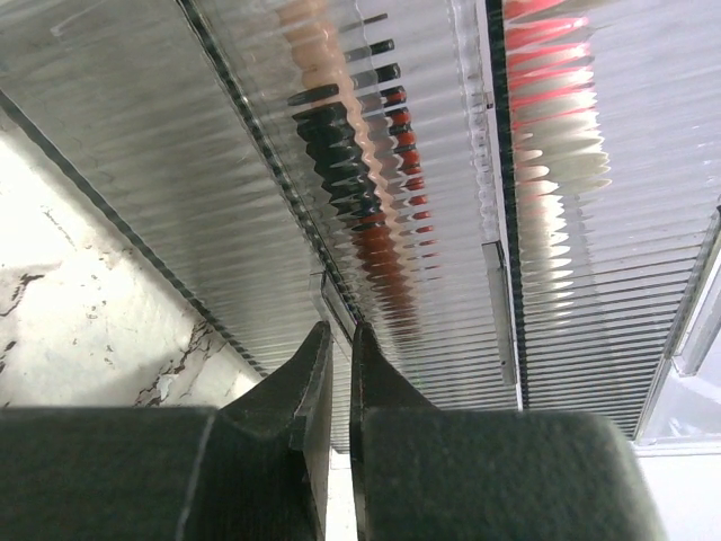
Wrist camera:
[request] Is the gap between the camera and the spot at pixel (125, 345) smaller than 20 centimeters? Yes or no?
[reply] yes
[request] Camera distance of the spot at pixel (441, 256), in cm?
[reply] Maybe 12.0 centimeters.
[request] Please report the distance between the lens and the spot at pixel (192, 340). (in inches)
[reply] Roughly 6.0 inches.
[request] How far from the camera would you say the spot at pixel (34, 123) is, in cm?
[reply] 10.2 centimeters from the camera.
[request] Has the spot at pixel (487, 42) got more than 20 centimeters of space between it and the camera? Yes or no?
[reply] no
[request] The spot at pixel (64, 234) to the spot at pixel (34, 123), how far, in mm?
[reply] They're about 27 millimeters apart.
